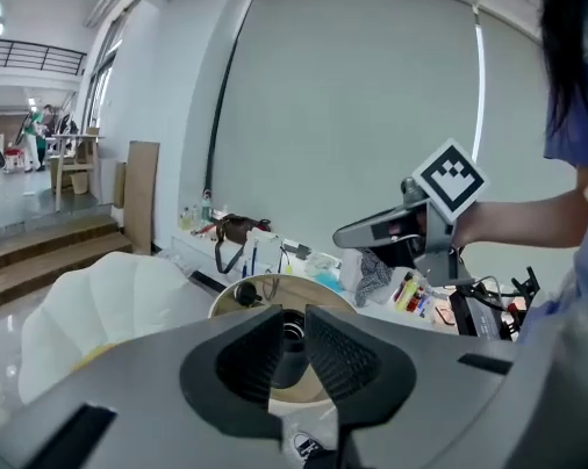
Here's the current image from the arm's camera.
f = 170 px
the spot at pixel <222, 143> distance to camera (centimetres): 115.9
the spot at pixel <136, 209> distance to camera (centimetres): 129.1
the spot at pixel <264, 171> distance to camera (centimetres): 110.6
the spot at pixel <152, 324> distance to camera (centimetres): 58.3
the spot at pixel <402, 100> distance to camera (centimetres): 70.2
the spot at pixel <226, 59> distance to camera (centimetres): 90.2
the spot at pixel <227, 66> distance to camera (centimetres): 94.4
